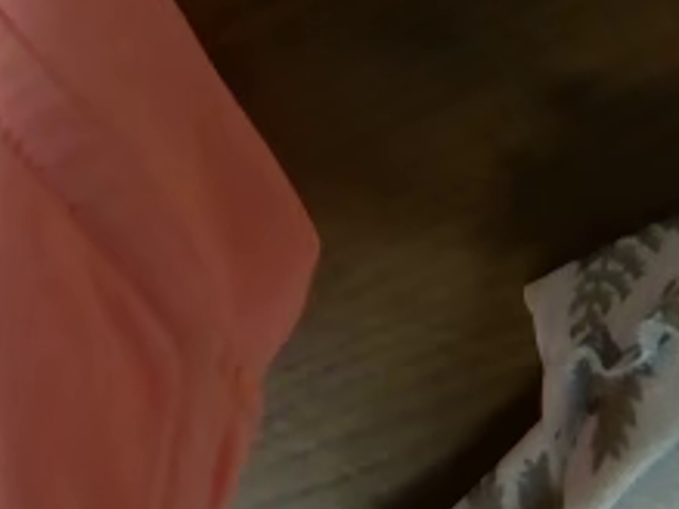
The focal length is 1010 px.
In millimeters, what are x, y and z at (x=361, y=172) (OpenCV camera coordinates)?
(3, -14, 177)

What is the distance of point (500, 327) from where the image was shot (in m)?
0.18

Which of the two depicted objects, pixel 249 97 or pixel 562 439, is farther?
pixel 249 97

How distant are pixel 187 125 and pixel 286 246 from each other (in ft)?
0.09

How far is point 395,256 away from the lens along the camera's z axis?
0.18 m

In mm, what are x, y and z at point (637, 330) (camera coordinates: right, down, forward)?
(36, 10, 140)

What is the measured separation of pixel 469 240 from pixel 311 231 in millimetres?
26

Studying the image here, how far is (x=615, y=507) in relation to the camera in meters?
0.13

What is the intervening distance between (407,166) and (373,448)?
0.158 feet

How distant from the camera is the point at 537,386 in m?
0.18

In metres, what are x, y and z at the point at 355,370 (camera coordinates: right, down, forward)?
(0.002, 0.020, 0.178)

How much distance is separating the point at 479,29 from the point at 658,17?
0.03 meters

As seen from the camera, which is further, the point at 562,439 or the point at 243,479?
the point at 243,479

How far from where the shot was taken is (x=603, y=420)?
0.14 meters

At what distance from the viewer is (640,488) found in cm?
13.2

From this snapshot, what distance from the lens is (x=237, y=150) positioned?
0.17m

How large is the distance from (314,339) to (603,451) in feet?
0.19

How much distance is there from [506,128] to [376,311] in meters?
0.04

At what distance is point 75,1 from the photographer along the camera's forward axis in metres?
0.16

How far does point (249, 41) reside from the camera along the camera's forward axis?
0.578 ft
